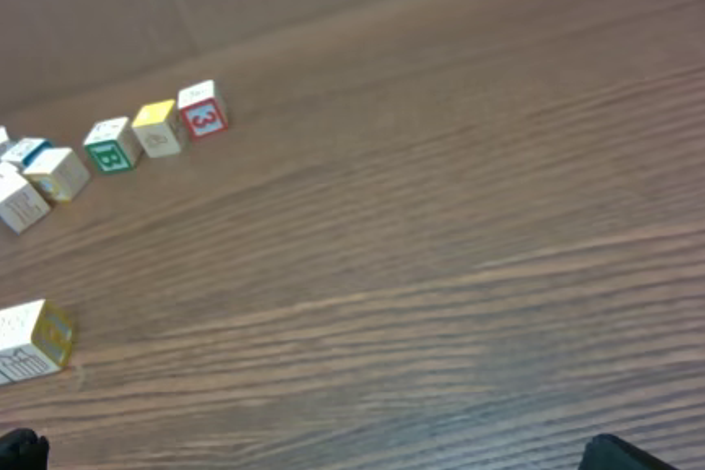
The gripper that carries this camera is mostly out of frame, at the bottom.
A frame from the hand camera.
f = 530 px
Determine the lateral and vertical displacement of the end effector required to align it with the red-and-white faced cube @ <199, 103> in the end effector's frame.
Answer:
0.101 m left, 0.017 m up
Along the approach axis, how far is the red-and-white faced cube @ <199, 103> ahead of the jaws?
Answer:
0.346 m
